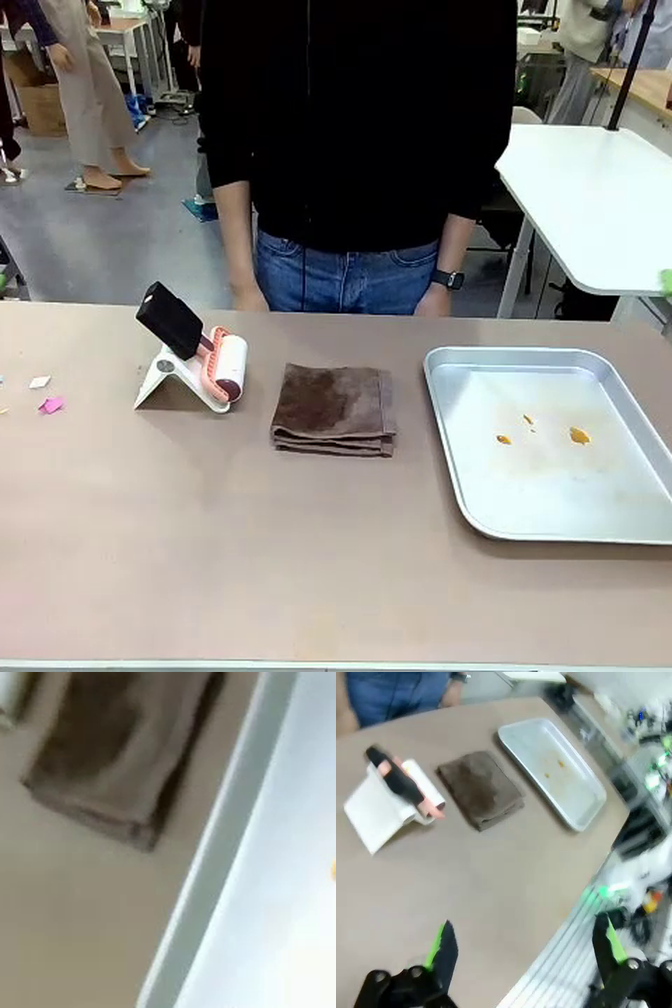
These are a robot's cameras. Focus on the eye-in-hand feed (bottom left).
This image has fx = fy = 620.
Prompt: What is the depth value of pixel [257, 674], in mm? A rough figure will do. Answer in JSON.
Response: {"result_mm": 486}

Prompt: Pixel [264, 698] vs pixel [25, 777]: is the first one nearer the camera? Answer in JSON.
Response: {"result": true}

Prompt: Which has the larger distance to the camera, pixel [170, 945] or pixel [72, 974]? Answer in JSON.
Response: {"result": "pixel [72, 974]"}

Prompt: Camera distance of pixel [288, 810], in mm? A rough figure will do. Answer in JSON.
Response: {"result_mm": 440}

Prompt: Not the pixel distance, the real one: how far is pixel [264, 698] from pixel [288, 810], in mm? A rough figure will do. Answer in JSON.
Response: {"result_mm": 82}

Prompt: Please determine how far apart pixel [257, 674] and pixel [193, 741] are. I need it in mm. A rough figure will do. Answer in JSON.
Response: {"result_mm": 76}

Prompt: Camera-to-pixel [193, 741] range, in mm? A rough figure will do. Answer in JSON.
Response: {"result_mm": 505}

